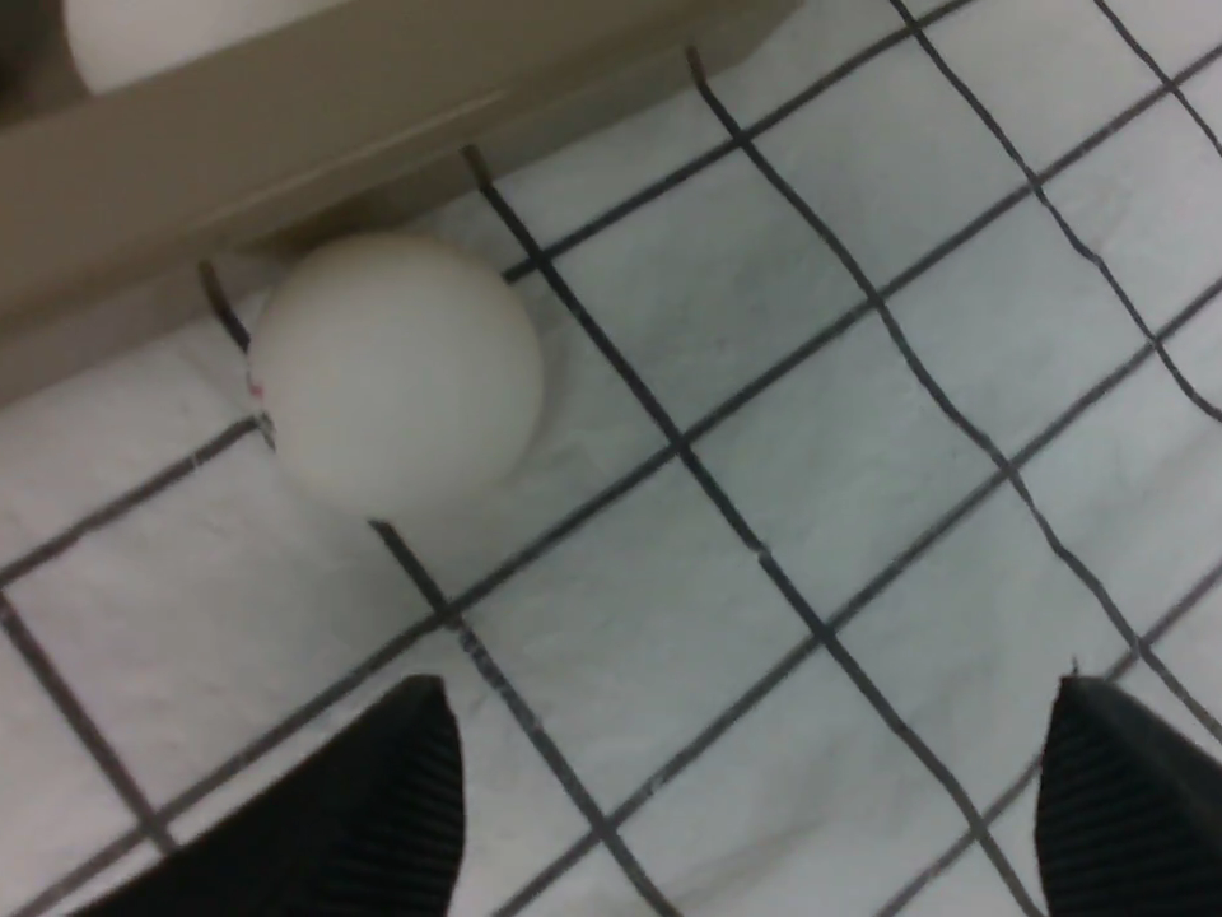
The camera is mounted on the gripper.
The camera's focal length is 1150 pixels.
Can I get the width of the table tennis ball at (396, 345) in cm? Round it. 4 centimetres
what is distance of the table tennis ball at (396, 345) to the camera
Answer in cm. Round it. I'd estimate 16 centimetres.
